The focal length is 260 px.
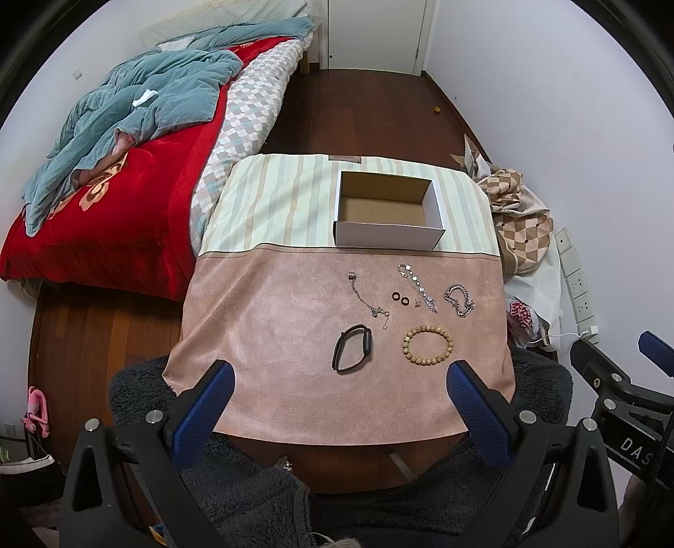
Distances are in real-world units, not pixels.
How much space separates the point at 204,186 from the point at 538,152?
122.2cm

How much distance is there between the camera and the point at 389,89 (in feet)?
5.155

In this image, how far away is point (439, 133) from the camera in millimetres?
1329

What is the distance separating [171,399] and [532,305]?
3.232ft

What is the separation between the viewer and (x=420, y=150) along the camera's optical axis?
4.078ft

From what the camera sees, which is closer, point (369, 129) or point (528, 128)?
point (528, 128)

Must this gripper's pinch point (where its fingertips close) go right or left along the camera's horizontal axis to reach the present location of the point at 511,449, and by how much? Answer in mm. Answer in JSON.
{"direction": "right", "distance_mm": 57}

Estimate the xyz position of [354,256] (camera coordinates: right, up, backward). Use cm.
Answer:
(2.7, 5.1, -44.6)

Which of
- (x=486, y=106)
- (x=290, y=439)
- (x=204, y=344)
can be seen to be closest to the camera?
(x=290, y=439)

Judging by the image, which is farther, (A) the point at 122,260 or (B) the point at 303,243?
(A) the point at 122,260

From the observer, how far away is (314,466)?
26.55 inches

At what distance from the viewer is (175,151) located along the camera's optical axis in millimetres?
493

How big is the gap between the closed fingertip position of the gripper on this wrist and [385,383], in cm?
26.7

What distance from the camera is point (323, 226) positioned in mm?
467

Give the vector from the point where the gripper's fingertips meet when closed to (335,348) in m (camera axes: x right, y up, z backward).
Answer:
(-0.004, -0.059, -0.246)

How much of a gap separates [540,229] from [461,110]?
1.176 meters

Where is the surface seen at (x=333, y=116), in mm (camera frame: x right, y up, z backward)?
(-31, 1041, -1350)

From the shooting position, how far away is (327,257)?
17.50 inches

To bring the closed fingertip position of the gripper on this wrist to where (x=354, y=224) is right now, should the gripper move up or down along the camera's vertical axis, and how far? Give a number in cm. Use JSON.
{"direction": "up", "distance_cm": 13.0}

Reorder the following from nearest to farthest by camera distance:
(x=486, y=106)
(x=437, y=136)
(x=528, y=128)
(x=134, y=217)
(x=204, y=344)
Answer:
(x=204, y=344) < (x=134, y=217) < (x=528, y=128) < (x=486, y=106) < (x=437, y=136)

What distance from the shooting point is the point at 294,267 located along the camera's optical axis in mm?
434

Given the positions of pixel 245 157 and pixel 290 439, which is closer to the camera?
pixel 290 439

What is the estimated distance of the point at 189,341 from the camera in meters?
0.359

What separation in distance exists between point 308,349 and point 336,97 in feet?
5.860

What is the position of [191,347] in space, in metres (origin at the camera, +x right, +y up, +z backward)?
(-0.238, -0.099, -0.360)

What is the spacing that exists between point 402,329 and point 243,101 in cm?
81.1

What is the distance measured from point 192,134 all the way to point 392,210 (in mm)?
563
